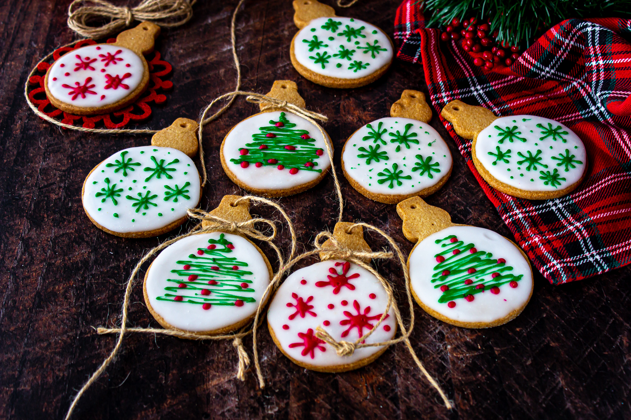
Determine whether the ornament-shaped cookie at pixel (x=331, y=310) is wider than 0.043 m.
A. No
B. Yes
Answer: B
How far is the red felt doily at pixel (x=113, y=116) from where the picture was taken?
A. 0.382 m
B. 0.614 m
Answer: A
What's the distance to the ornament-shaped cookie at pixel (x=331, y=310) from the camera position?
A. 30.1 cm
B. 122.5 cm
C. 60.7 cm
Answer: A
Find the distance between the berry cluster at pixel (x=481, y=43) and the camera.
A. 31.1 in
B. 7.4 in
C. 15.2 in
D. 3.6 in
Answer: C
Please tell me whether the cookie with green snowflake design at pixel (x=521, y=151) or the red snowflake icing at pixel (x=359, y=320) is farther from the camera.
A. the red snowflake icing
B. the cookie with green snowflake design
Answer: B
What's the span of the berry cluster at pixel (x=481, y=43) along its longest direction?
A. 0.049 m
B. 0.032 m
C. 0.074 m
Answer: A
